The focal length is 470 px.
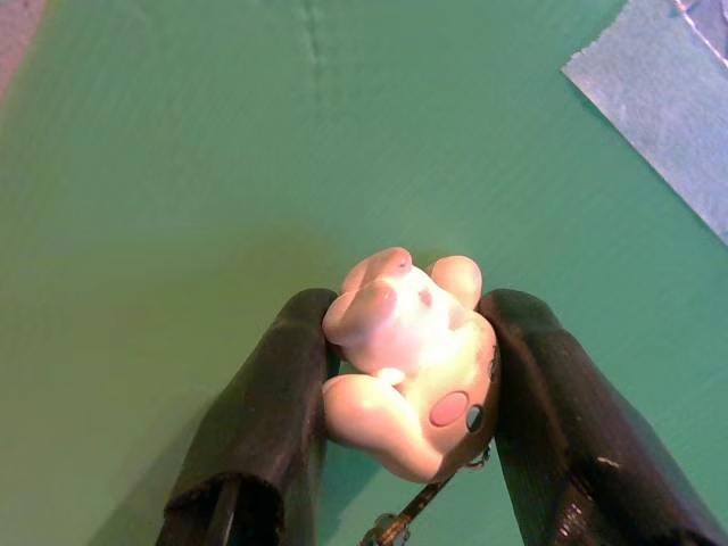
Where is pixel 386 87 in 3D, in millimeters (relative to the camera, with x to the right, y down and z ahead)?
(4, -36, 90)

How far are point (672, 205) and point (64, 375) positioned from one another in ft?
0.50

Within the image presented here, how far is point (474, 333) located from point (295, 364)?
0.03 meters

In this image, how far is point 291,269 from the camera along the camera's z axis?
4.16 inches

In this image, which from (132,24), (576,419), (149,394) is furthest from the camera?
(149,394)

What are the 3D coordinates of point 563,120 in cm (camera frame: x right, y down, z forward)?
(3.9, -3.0, 9.1)

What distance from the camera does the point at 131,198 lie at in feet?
0.34

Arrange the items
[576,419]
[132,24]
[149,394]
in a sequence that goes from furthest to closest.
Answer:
1. [149,394]
2. [132,24]
3. [576,419]

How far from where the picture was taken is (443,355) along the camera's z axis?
0.08 metres

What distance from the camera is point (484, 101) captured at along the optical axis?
9.0cm

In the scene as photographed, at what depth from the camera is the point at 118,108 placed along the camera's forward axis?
0.10 m

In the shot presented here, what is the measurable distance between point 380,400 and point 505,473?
1.08 inches

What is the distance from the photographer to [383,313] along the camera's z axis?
7.4cm

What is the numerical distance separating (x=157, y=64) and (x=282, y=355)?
0.208ft

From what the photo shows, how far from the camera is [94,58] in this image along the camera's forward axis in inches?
3.58

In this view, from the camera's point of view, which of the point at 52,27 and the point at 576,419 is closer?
the point at 576,419

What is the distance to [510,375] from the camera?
0.259 feet

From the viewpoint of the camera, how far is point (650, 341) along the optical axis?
110mm

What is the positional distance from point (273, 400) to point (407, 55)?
0.219 feet

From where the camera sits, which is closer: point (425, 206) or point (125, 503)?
point (425, 206)

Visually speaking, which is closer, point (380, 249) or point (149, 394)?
point (380, 249)

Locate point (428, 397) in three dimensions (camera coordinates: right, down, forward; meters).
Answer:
(0.010, 0.020, 0.076)
